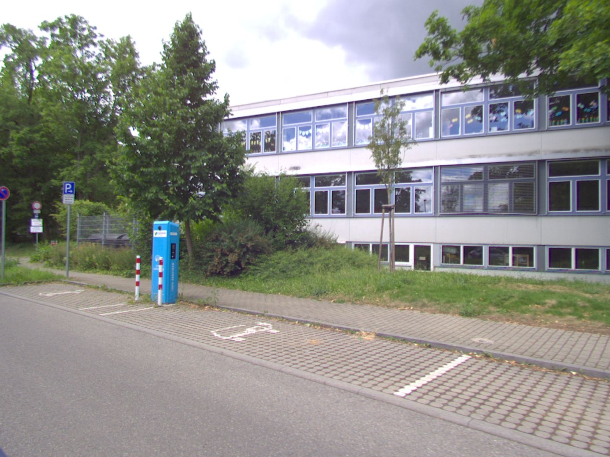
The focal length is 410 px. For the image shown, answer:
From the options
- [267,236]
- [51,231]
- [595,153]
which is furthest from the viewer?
[51,231]

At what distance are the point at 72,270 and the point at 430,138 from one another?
58.9ft

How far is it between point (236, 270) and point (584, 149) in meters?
16.5

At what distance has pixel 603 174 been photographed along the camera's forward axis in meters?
22.4

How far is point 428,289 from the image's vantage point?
9.27m

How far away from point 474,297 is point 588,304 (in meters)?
1.81

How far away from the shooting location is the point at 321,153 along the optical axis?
78.3 ft

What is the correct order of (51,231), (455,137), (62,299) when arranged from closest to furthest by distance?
(62,299)
(455,137)
(51,231)

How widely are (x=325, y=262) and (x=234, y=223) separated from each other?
11.6 feet

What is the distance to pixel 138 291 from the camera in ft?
34.2

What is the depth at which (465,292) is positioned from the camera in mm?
8722

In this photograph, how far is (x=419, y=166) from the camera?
21377mm

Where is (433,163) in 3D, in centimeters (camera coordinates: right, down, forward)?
(656, -324, 2105)

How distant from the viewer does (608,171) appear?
18236 millimetres

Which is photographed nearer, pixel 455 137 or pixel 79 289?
pixel 79 289

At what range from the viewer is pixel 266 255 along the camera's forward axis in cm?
1280

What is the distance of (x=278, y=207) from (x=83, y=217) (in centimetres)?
1312

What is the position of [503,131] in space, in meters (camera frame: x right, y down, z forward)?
(9.61, -4.57, 19.99)

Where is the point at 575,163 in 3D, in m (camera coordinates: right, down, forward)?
(12.84, -3.02, 19.74)

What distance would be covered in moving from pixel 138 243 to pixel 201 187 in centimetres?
323

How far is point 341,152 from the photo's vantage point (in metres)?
23.4

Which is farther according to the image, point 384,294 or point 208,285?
point 208,285

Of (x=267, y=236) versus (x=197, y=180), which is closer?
(x=197, y=180)
